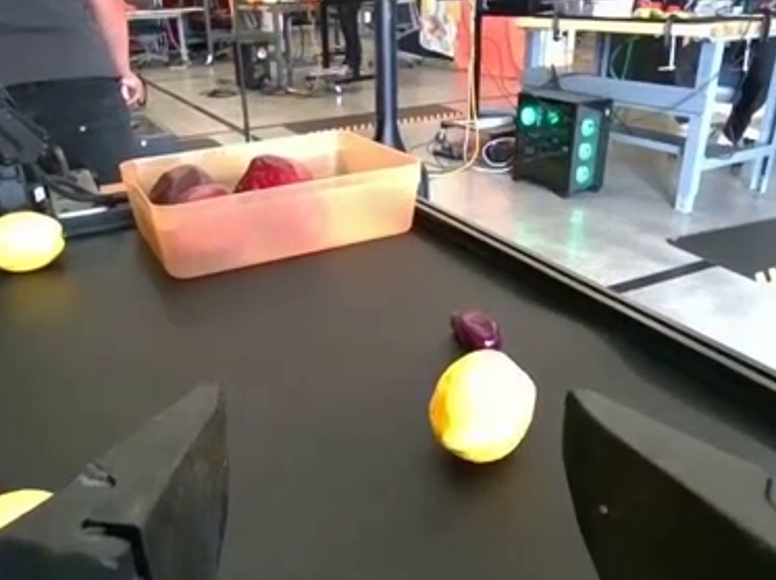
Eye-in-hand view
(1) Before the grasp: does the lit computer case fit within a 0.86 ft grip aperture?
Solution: nope
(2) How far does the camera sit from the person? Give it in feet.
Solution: approx. 3.8 ft
